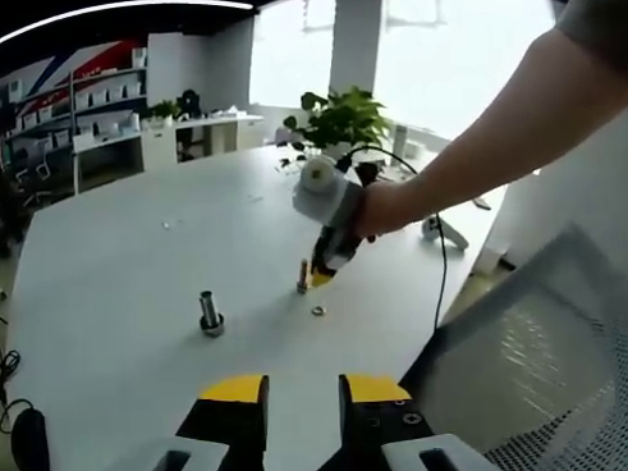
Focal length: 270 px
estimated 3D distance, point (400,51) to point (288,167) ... 92 in
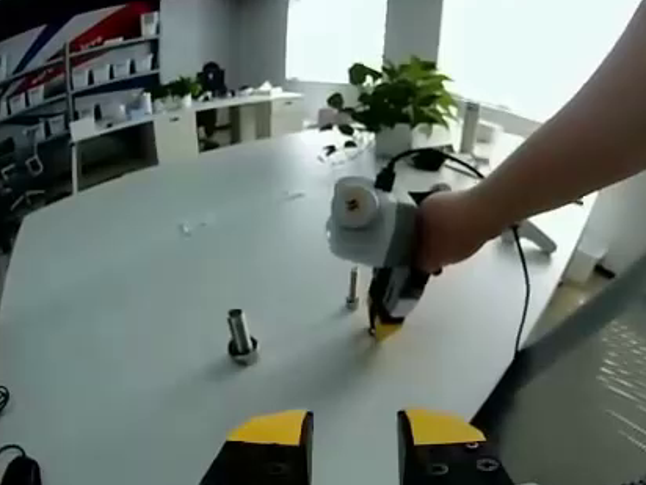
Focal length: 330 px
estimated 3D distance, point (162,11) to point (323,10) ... 117 in
